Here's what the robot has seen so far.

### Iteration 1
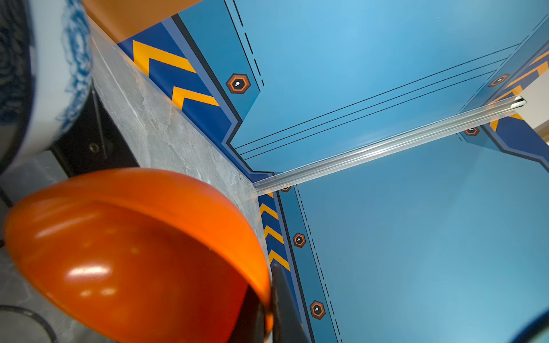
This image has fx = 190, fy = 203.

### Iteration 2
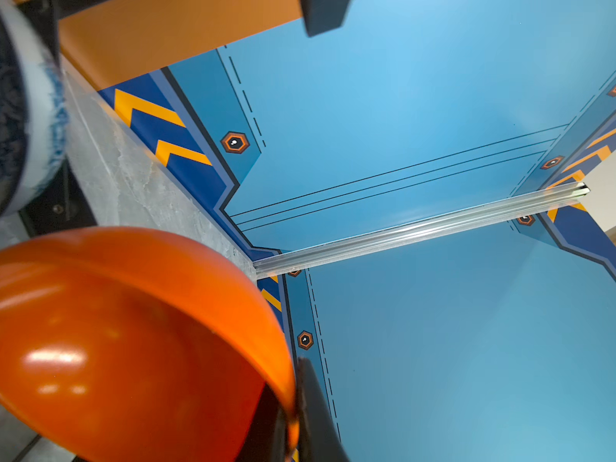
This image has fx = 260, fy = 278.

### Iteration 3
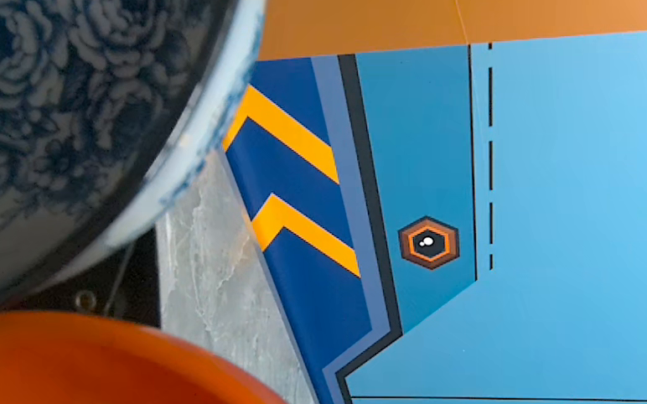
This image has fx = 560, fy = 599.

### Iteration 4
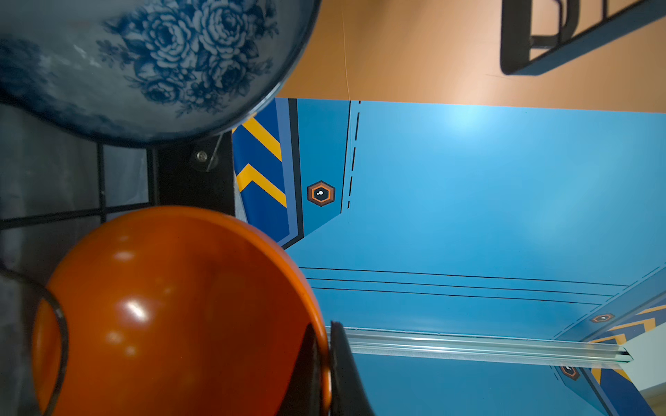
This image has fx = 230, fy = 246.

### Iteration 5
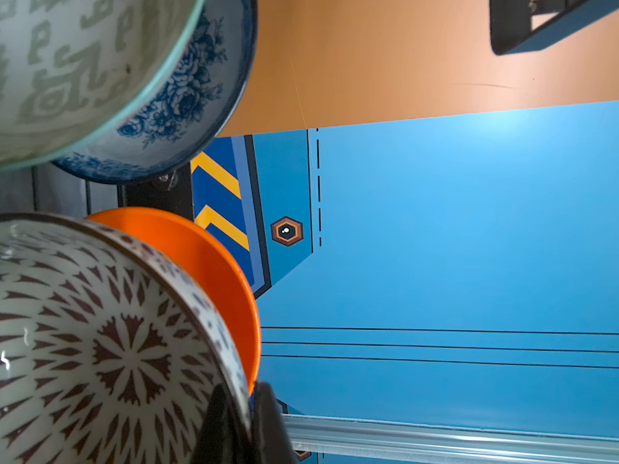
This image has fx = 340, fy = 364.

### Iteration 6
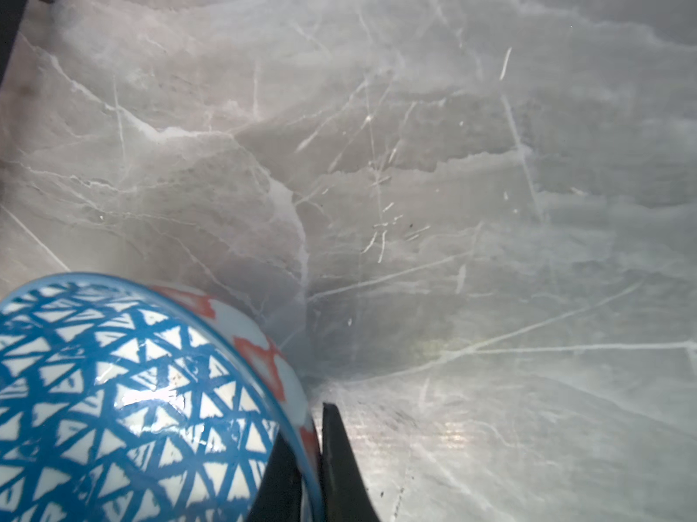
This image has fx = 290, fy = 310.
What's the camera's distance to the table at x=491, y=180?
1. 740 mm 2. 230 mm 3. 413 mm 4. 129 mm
4
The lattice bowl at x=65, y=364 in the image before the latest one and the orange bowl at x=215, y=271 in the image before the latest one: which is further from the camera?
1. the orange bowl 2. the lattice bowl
1
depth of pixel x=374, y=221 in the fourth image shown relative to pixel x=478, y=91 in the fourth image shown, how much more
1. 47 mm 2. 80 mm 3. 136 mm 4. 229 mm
3
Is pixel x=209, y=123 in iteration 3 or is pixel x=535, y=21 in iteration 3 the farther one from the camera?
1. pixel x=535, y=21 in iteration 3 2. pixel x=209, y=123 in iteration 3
1
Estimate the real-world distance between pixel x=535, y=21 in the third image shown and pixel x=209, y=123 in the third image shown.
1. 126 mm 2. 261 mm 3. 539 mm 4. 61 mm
2
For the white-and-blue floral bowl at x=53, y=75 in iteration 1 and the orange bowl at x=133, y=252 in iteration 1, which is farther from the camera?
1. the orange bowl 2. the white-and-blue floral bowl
1
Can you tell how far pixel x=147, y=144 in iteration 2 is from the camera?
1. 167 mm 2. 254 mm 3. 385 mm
3
